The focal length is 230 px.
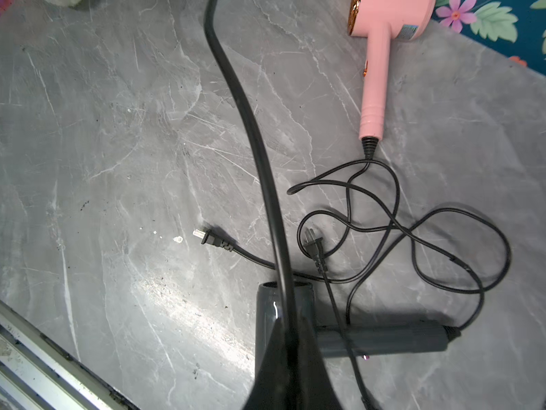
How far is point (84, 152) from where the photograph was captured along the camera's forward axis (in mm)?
376

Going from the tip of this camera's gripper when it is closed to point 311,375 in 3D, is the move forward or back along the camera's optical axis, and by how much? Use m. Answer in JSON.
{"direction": "back", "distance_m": 0.031}

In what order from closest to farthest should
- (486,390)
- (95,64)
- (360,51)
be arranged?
(486,390), (360,51), (95,64)

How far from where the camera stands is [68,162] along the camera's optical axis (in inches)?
14.79

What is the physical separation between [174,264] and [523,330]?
48.4cm

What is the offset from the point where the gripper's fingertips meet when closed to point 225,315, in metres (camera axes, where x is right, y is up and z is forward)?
(-0.070, -0.093, 0.227)

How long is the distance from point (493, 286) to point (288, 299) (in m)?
0.368

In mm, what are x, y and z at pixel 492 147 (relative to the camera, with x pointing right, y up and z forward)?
(337, 82, 331)

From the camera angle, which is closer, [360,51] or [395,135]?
[395,135]

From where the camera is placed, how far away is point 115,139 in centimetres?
37.6

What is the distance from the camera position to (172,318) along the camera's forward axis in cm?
32.8

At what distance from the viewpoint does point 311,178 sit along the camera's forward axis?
0.343 m

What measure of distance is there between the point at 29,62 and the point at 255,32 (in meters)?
0.388

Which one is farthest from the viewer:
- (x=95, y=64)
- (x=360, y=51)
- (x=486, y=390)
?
(x=95, y=64)

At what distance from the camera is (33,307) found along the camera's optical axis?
345 mm

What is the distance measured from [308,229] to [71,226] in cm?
35.3

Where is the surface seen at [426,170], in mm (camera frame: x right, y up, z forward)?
(232, 49, 333)

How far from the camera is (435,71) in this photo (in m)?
0.356

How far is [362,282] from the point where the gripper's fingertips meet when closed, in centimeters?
24.4

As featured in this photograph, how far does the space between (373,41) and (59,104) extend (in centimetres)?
50.8

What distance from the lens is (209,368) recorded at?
1.032 ft

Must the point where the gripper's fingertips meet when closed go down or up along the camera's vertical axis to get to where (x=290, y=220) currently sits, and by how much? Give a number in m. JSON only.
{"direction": "up", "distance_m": 0.028}

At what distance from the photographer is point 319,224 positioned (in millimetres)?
333

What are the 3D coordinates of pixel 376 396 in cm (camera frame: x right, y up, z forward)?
(13.4, -23.0, 29.5)

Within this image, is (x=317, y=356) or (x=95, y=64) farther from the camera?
(x=95, y=64)

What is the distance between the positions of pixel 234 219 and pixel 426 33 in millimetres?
429

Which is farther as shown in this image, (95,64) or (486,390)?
(95,64)
